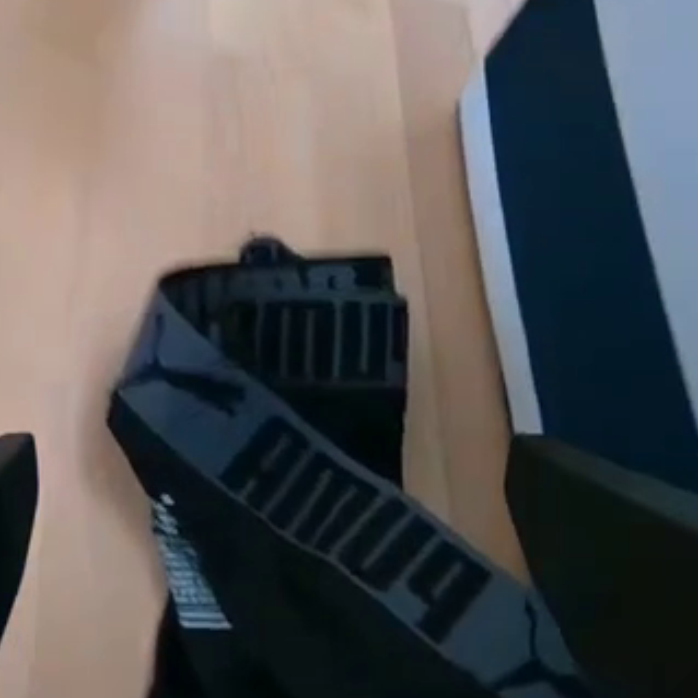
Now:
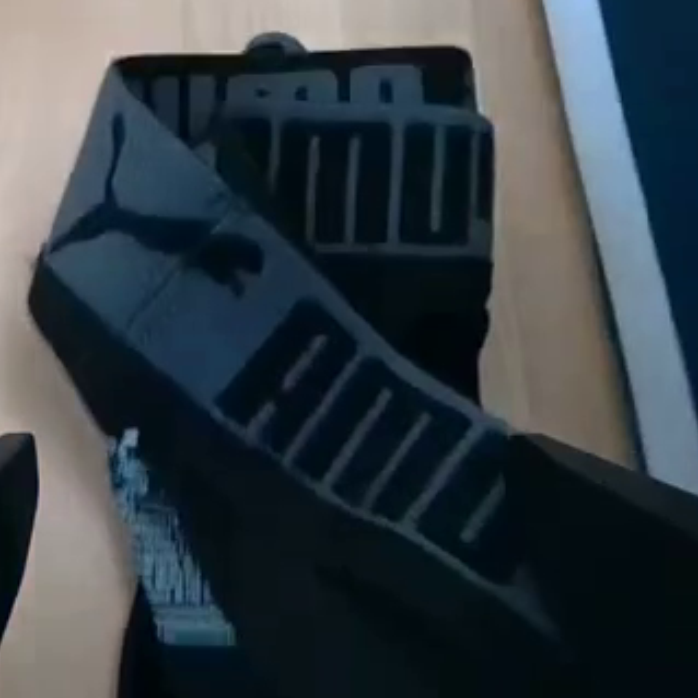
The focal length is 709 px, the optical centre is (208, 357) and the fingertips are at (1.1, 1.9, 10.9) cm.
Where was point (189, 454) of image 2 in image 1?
[202, 510]
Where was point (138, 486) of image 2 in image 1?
[171, 529]
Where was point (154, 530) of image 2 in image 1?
[179, 557]
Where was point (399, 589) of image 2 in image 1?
[327, 602]
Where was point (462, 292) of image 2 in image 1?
[384, 408]
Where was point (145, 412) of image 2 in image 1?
[175, 484]
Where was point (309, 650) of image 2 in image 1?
[274, 637]
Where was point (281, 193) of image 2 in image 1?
[262, 349]
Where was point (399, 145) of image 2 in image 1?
[339, 316]
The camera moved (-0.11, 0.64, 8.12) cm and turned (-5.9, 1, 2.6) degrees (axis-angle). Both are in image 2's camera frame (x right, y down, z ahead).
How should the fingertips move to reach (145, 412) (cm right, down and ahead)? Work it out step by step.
Same point in image 1: (175, 484)
Lens distortion: small
With the camera's turn undone = (175, 484) rotated by (5.9, -1, -2.6) degrees = (167, 411)
Parallax in x = 167 - 145 = 22 px
Pixels from centre = 167 - 208 = -41 px
Depth = (focal length * move right - pixels from centre * move ahead) / parallax = (709 * (-0.11) - (-41) * 8.12) / 22 = (-77.99 - (-332.92)) / 22 = 254.93 / 22 = 11.6 cm
Right of the camera = (x - centre x) * depth / focal length = (145 - 208) * 11.6 / 709 = -1.0 cm
Down from the camera = (y - centre y) * depth / focal length = (412 - 357) * 11.6 / 709 = 0.9 cm
Offset = (right, down, depth) - fingertips = (-1.0, 0.9, 11.6) - (1.1, 1.9, 10.9) = (-2.1, -1.0, 0.7) cm
Between the fingers? maybe
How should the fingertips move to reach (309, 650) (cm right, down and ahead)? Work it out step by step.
Same point in image 1: (274, 637)
Lens distortion: small
With the camera's turn undone = (274, 637) rotated by (5.9, -1, -2.6) degrees = (270, 552)
Parallax in y = 552 - 650 = -98 px
Pixels from centre = 552 - 357 = 195 px
Depth = (focal length * move down - pixels from centre * move ahead) / parallax = (709 * 0.64 - 195 * 8.12) / (-98) = (453.76 - 1583.4) / (-98) = -1129.64 / (-98) = 11.5 cm
Right of the camera = (x - centre x) * depth / focal length = (309 - 208) * 11.5 / 709 = 1.6 cm
Down from the camera = (y - centre y) * depth / focal length = (650 - 357) * 11.5 / 709 = 4.8 cm
Offset = (right, down, depth) - fingertips = (1.6, 4.8, 11.5) - (1.1, 1.9, 10.9) = (0.5, 2.9, 0.6) cm
Between the fingers? no
